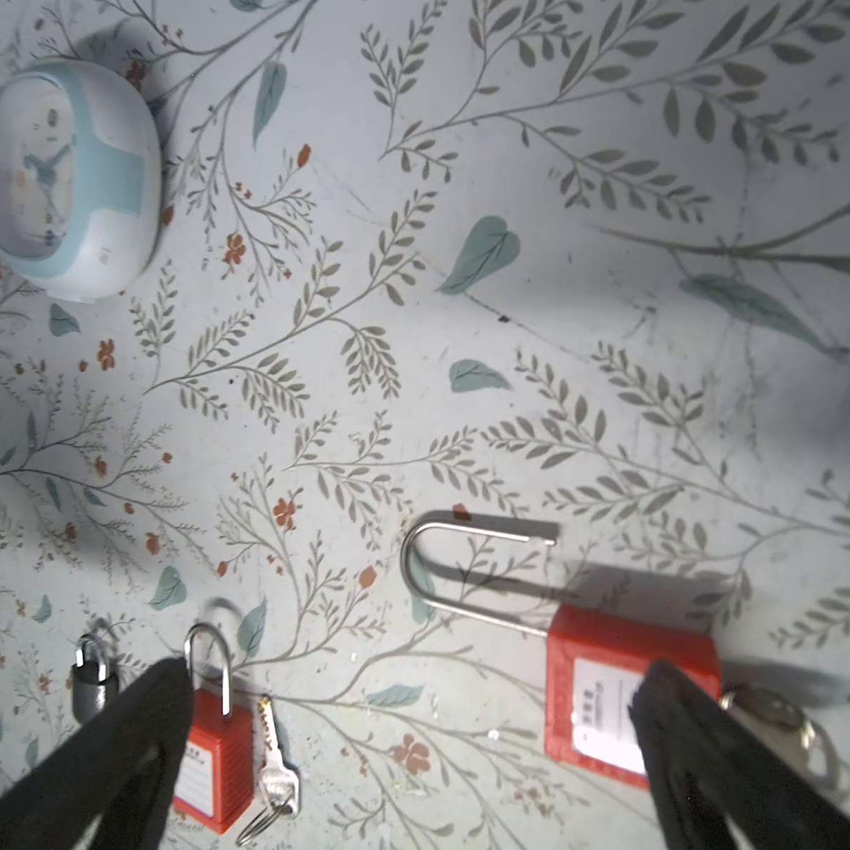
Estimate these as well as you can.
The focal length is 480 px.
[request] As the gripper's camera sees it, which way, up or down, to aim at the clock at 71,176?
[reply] up
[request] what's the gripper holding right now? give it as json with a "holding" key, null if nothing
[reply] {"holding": null}
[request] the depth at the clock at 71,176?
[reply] 21 centimeters
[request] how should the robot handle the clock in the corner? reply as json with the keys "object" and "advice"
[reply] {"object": "clock", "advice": "grip it gently by the sides of its casing and don't press on the face"}
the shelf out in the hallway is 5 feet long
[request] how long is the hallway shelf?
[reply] the hallway shelf is 5 feet long.
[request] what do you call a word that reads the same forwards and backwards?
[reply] a palindrome
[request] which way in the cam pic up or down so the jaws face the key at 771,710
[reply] down
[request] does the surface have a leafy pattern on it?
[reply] yes, leaves and branches
